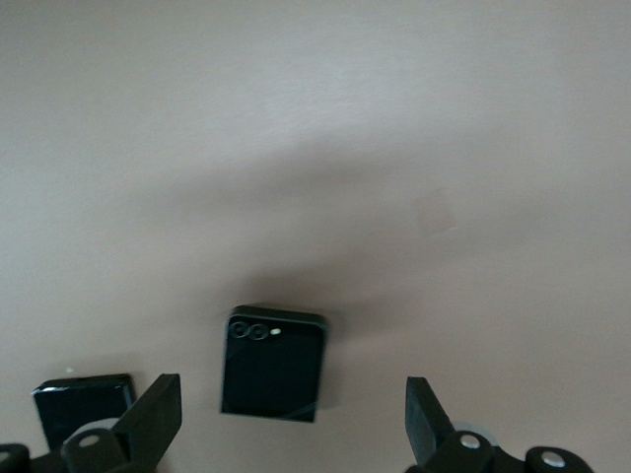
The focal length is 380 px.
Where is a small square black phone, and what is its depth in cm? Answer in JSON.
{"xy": [273, 364], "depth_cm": 27.1}
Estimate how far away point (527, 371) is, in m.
0.291
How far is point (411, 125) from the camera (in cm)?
24.6
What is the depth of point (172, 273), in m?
0.271
